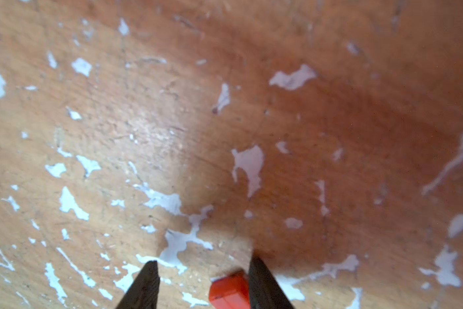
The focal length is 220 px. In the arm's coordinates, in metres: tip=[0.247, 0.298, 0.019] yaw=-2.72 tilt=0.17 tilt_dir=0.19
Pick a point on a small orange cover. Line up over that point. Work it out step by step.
Small orange cover: at (229, 295)
Going straight down, the gripper lands at: (207, 262)
Error right in the image ~ 0.011 m
Error up in the image ~ -0.010 m
Image right, in the arm's axes = (cos(yaw), sin(yaw)) = (cos(-2.72), sin(-2.72)) = (-0.912, -0.409)
Image up, in the arm's axes = (-sin(yaw), cos(yaw)) = (0.409, -0.912)
Move = error right * image right + error up * image up = 0.011 * (-0.912, -0.409) + (-0.010) * (0.409, -0.912) = (-0.014, 0.005) m
Target = tip + move = (0.247, 0.298) + (-0.014, 0.005) = (0.233, 0.303) m
Distance to move = sqrt((-0.014)**2 + 0.005**2) = 0.015 m
Already lined up (within 0.02 m)? 0.015 < 0.02, so yes
